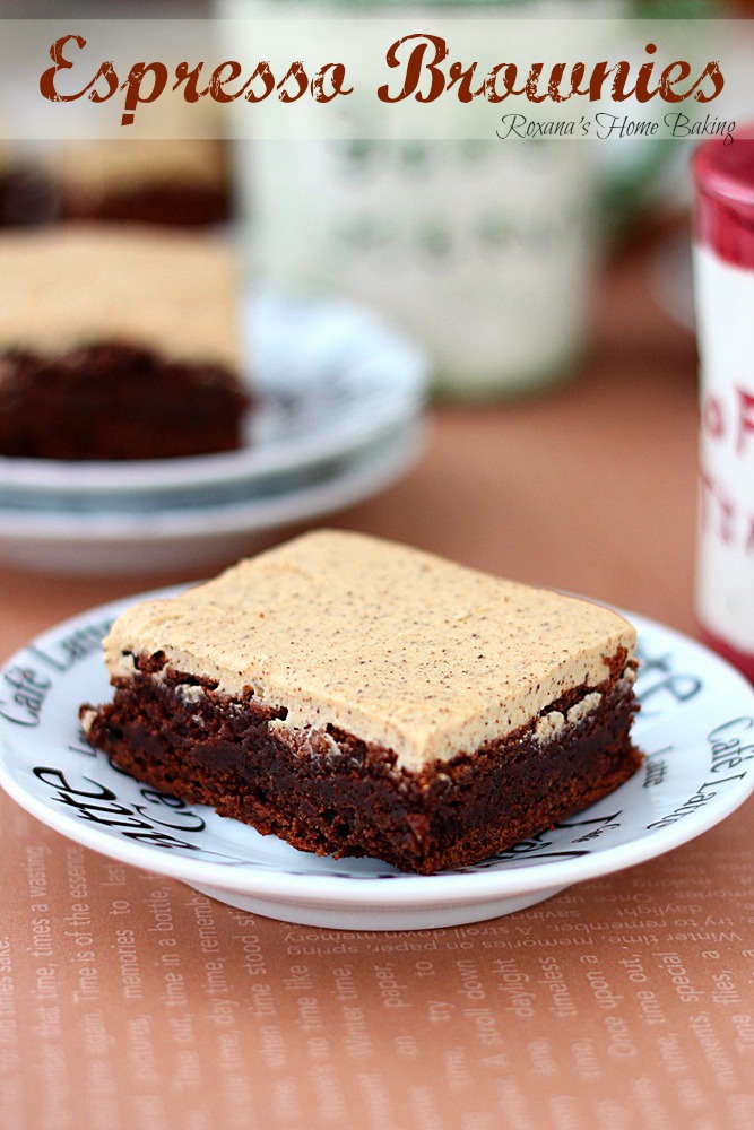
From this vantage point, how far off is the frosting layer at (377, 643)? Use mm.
Estimated at 299 mm.
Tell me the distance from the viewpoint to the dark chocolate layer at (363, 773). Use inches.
Roughly 11.2 in.
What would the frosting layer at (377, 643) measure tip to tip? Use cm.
About 7.2 cm, I think.
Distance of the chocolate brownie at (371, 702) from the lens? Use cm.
It's 28.1 cm away.
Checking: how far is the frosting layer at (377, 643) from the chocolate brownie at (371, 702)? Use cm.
My estimate is 1.9 cm.
